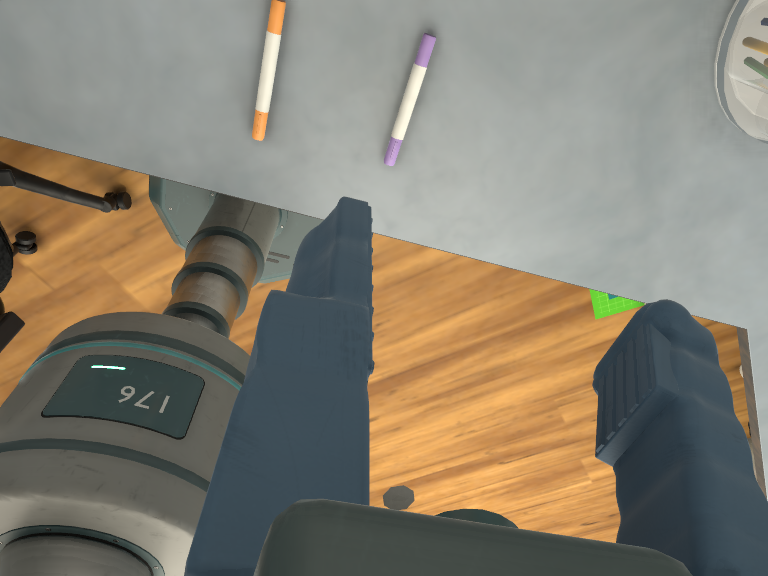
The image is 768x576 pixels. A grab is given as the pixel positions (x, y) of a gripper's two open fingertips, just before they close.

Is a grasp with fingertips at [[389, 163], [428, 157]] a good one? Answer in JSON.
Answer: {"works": false, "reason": "finger_hits_object"}

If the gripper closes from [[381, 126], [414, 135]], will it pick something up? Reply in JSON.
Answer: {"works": true}

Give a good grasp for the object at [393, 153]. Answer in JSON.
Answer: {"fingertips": [[391, 97], [422, 107]]}

